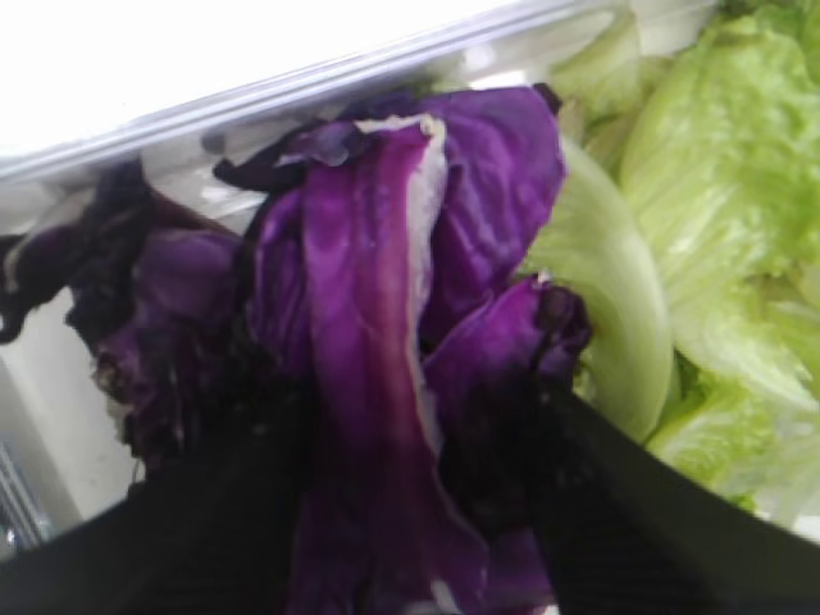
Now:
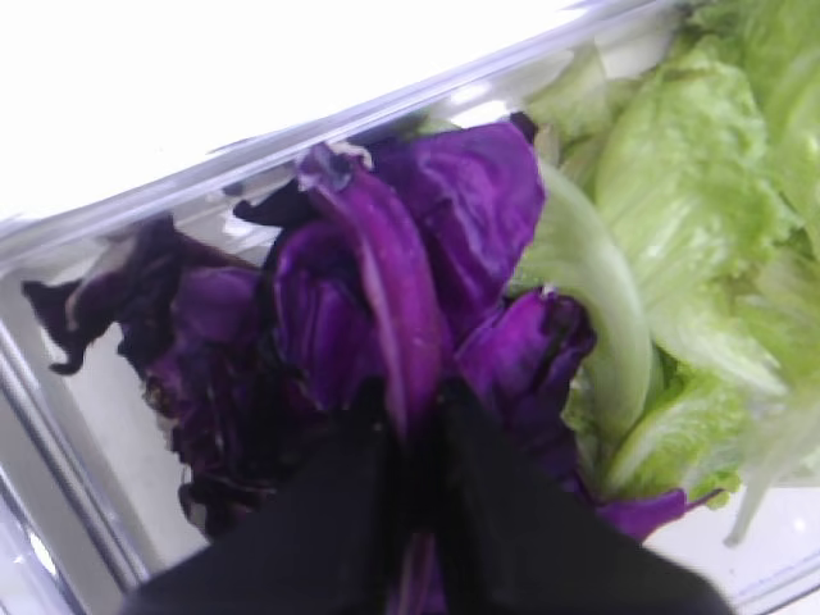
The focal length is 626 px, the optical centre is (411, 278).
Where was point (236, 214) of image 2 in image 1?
[216, 174]
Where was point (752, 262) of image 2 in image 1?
[795, 259]
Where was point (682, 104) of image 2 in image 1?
[729, 75]
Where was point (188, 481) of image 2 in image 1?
[141, 479]
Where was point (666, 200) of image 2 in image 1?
[701, 187]
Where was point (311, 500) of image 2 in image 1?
on the gripper
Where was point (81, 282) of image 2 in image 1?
[25, 235]
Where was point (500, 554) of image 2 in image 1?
on the gripper
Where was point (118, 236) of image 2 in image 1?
[74, 184]
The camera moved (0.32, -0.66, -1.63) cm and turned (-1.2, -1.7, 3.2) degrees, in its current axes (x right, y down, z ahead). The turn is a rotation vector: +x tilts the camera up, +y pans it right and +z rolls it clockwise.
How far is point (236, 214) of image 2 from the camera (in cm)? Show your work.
Match in image 1: (216, 174)
Lens distortion: small
With the camera's turn undone = (216, 174) rotated by (1.2, 1.7, -3.2) degrees = (230, 172)
Parallax in y = 172 - 214 = -42 px
Pixels from centre = 172 - 278 = -106 px
Depth = (focal length · move down - pixels from centre · move ahead) / parallax = (626 · (-0.66) - (-106) · (-1.63)) / (-42) = (-413.16 - 172.78) / (-42) = -585.94 / (-42) = 14.0 cm
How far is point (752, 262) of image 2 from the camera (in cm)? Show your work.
Match in image 1: (795, 259)
Lens distortion: small
With the camera's turn undone = (795, 259) rotated by (1.2, 1.7, -3.2) degrees = (819, 223)
Parallax in x = 819 - 752 = 67 px
Pixels from centre = 819 - 411 = 408 px
Depth = (focal length · move right - pixels from centre · move ahead) / parallax = (626 · 0.32 - 408 · (-1.63)) / 67 = (200.32 - (-665.04)) / 67 = 865.36 / 67 = 12.9 cm
